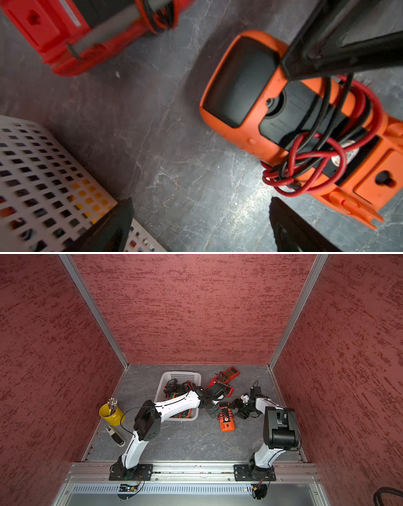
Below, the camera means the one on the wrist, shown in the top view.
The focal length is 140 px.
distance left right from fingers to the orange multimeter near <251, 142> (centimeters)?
right by 3.8 cm
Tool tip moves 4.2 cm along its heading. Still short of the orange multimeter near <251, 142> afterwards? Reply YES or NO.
NO
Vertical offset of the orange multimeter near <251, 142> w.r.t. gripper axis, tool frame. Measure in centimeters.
up by 3.0 cm
